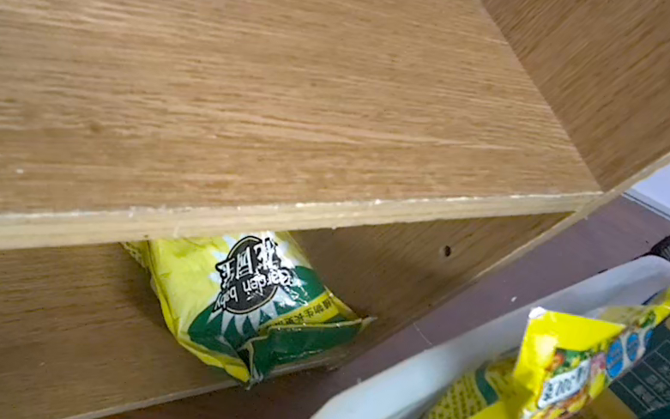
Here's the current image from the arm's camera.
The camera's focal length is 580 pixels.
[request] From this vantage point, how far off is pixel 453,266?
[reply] 28.0 centimetres
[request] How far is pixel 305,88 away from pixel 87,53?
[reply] 6.2 centimetres
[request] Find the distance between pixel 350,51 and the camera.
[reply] 18.4 centimetres
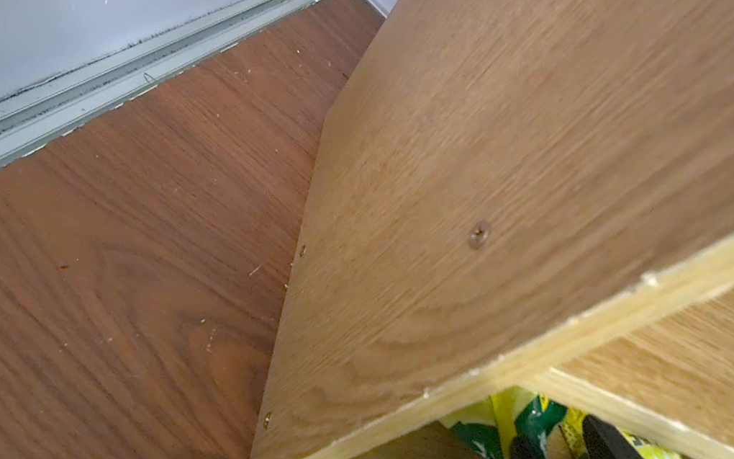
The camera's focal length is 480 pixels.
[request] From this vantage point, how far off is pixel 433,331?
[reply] 13.5 centimetres
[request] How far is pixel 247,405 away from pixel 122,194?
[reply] 13.0 centimetres
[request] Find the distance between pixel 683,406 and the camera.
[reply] 13.2 centimetres
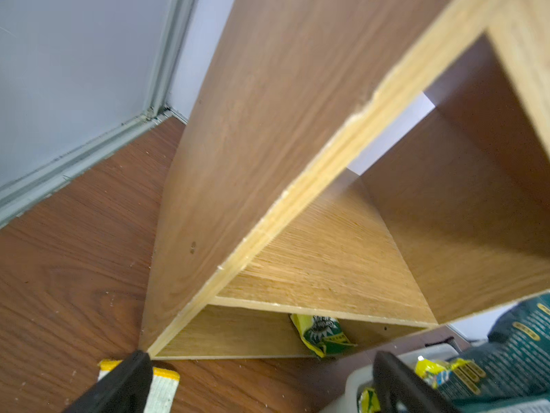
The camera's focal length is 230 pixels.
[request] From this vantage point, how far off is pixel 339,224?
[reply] 28.4 centimetres
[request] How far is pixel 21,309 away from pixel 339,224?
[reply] 33.8 centimetres
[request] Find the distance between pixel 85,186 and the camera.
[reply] 30.6 centimetres
